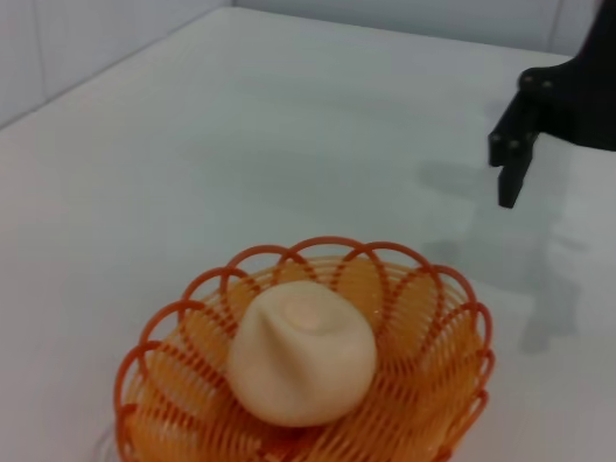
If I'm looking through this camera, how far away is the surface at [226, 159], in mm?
I'd say 526 mm.
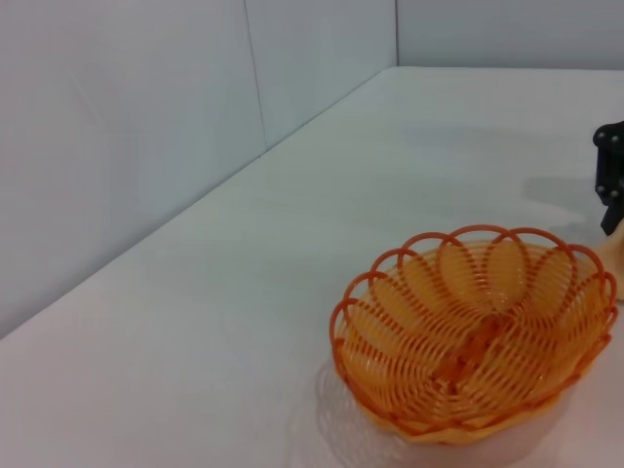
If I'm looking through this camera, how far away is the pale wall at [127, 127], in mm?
I'd say 479 mm.
